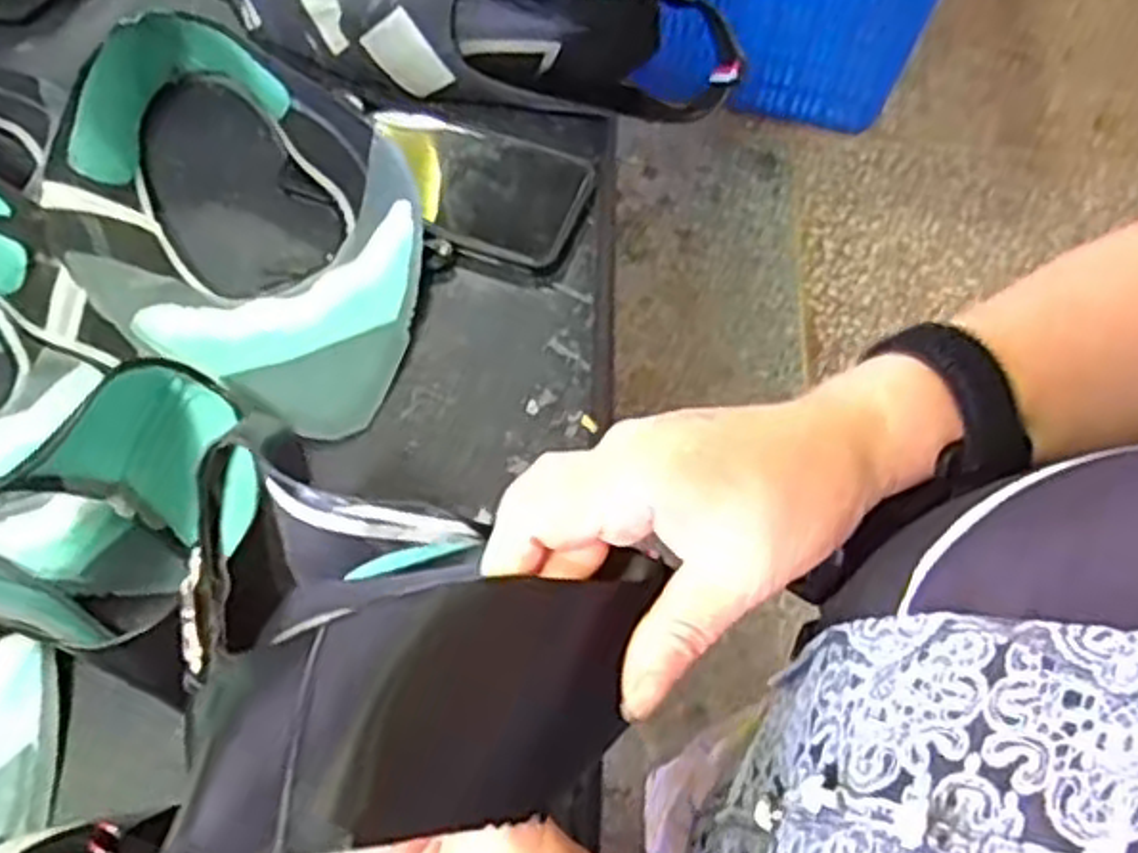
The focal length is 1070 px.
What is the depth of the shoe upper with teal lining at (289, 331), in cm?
55.2
